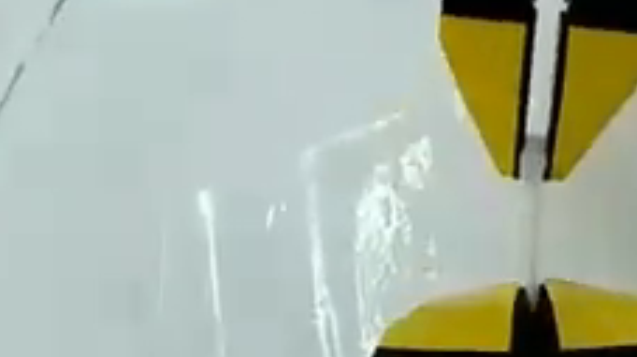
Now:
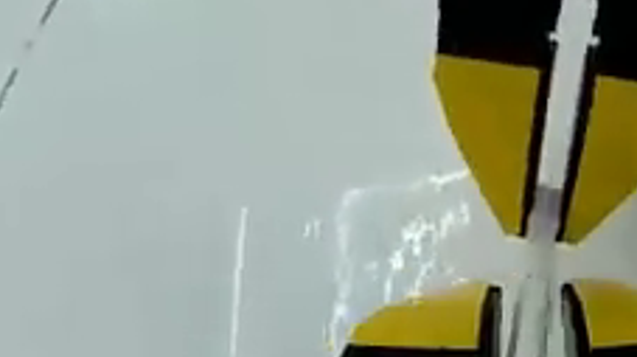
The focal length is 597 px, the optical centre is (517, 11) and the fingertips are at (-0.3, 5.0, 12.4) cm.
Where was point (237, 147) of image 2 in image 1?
[243, 134]
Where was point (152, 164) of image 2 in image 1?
[159, 153]
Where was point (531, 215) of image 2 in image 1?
[522, 157]
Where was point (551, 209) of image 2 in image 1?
[539, 150]
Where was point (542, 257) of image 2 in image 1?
[534, 195]
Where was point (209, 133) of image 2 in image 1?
[216, 123]
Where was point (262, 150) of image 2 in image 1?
[267, 135]
